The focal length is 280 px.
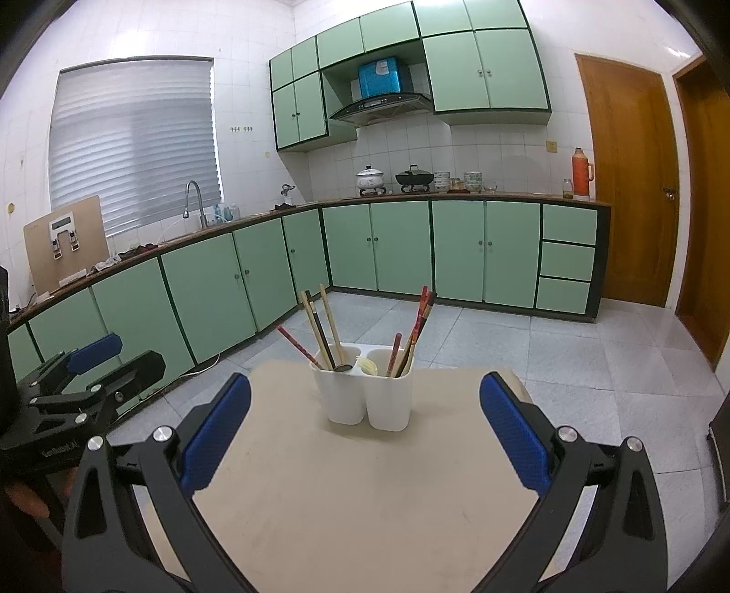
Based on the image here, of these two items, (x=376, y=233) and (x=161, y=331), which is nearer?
(x=161, y=331)

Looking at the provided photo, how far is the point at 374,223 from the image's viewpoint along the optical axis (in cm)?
201.6

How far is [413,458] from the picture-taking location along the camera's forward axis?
1.188ft

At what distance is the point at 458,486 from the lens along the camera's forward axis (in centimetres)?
30.3

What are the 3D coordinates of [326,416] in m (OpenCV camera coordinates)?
(-0.070, 0.210, 0.464)

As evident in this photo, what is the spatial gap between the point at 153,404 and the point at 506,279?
90.22 inches

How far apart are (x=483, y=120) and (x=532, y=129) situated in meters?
0.408

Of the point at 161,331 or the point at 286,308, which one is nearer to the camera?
the point at 161,331

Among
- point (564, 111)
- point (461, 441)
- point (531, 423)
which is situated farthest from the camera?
point (564, 111)

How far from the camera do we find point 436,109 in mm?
1511

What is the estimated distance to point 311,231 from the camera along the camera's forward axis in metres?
2.174

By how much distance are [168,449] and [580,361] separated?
1.643 m

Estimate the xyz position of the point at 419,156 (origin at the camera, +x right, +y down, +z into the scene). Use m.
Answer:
(0.454, -1.206, 2.135)

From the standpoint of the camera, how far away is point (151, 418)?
105.9 cm

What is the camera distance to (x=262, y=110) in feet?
6.777

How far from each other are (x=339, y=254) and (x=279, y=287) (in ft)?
1.998

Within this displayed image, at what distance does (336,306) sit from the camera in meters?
2.177
